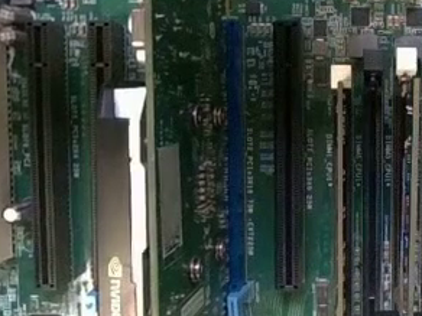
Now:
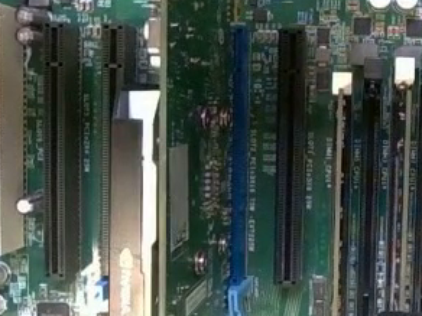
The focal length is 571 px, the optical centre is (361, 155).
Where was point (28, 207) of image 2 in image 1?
[15, 215]
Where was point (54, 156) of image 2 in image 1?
[41, 161]
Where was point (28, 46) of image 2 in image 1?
[11, 47]
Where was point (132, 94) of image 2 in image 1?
[117, 92]
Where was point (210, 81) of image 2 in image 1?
[201, 77]
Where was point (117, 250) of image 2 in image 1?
[106, 258]
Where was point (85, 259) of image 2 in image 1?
[77, 268]
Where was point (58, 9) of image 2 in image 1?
[41, 7]
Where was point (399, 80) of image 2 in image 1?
[401, 71]
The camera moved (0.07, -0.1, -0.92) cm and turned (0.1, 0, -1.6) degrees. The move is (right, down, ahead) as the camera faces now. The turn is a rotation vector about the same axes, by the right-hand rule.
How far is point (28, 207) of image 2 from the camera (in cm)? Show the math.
In image 1: (15, 215)
Lens distortion: too large to triangulate
Depth: about 19.3 cm
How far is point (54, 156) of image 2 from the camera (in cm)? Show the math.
In image 1: (41, 161)
Lens distortion: small
With the camera's turn undone = (41, 161) rotated by (-0.1, 0, 1.6) degrees = (41, 153)
Parallax in x = 41 - 54 = -13 px
Pixels from centre = 41 - 361 = -320 px
Depth = (focal length * move right - pixels from centre * move ahead) / parallax = (571 * 0.07 - (-320) * (-0.92)) / (-13) = (39.97 - 294.4) / (-13) = -254.43 / (-13) = 19.6 cm
